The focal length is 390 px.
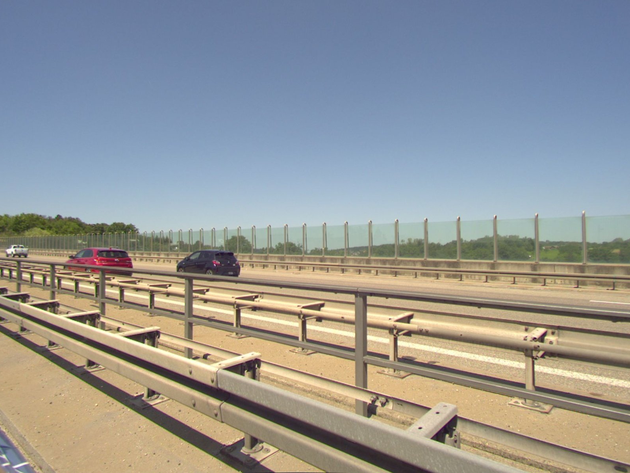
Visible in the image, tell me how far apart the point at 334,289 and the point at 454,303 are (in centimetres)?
559

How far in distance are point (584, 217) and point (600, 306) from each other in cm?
870

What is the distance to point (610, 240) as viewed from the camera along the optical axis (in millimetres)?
18799

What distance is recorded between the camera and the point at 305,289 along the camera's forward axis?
16.2 meters

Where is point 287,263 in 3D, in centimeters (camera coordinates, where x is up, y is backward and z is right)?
(-209, -3163, -226)

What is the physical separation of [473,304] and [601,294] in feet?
29.6

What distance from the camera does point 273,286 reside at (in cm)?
1730

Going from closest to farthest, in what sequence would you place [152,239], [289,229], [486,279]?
[486,279], [289,229], [152,239]

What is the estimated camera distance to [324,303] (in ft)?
37.4

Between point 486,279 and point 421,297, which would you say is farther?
point 486,279

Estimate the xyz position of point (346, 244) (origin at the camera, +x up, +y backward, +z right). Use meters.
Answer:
(-0.55, -28.26, 2.21)

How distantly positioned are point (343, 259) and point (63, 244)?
189ft

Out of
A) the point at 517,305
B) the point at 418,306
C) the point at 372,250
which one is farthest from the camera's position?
the point at 372,250

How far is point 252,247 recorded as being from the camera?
34289mm

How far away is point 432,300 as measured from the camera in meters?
13.0

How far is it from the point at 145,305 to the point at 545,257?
762 inches

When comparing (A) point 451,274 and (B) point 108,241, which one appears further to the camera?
(B) point 108,241

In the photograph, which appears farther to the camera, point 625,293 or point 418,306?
point 625,293

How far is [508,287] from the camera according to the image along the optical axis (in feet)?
64.7

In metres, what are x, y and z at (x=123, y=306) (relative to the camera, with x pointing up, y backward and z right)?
(-1.60, -9.09, -4.52)

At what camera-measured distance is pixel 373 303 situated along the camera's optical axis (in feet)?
37.7

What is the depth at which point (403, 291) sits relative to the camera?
16621mm

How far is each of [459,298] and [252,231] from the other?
2346cm
